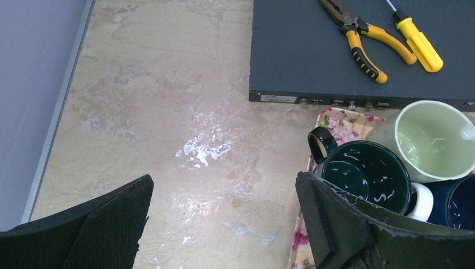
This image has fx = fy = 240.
Suppose a check flags an error unless the pale green mug sits right of the gripper from the camera's view. Would the check pass?
yes

Suppose the pale green mug gets nudged to the left in the picture; would it end up more centred?
yes

